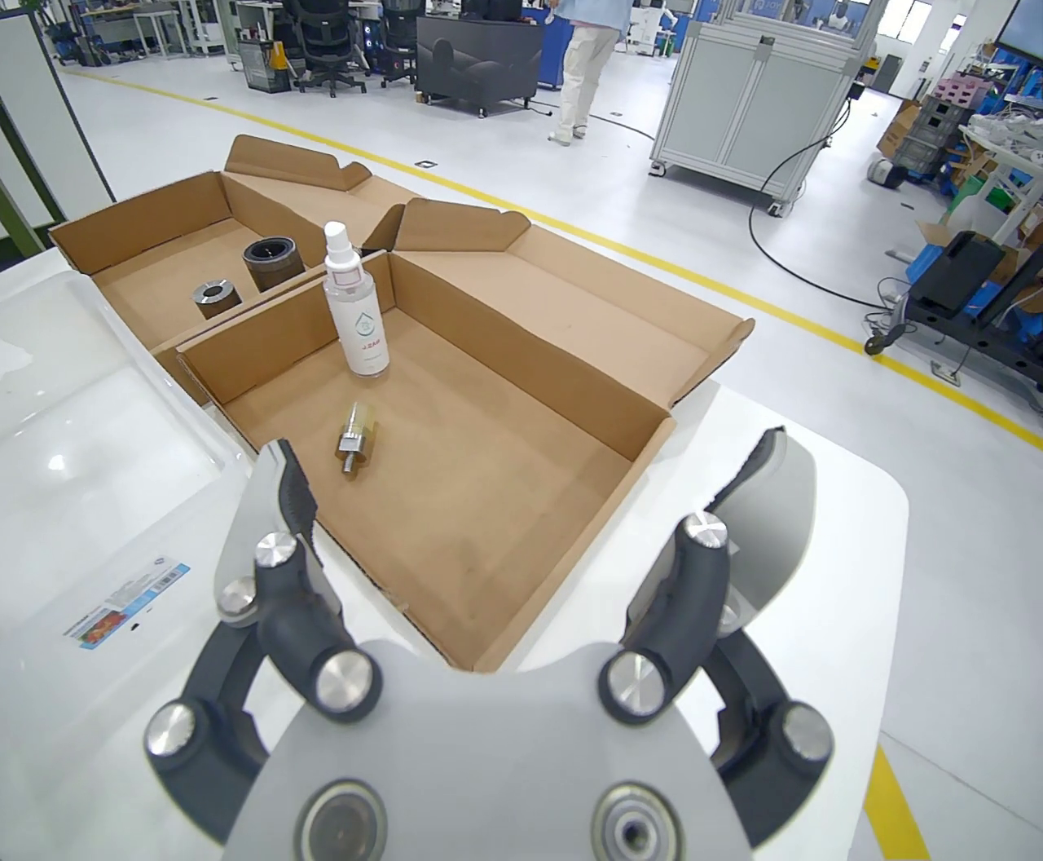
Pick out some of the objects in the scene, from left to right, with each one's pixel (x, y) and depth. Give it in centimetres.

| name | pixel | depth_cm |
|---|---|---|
| brown cardboard box | [147, 253] | 49.1 |
| black metal cylinder | [211, 298] | 36.5 |
| black metal cylinder | [271, 261] | 37.5 |
| black office chair | [325, 31] | 339.6 |
| white spray bottle | [349, 290] | 31.0 |
| black office chair | [399, 19] | 354.0 |
| brown cardboard box | [534, 377] | 36.9 |
| gray metal cabinet | [754, 86] | 215.9 |
| brown cardboard box | [901, 125] | 369.7 |
| blue plastic crate | [930, 253] | 194.2 |

